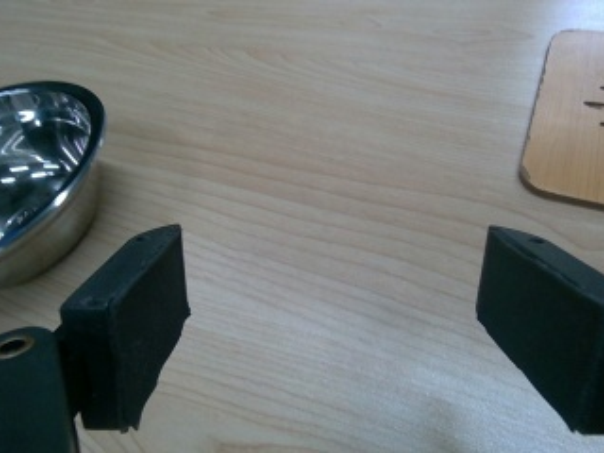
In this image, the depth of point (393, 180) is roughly 20.3cm.
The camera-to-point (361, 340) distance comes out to 15.7cm.
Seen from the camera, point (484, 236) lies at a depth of 17.6cm.
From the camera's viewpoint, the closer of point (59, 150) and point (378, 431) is point (378, 431).
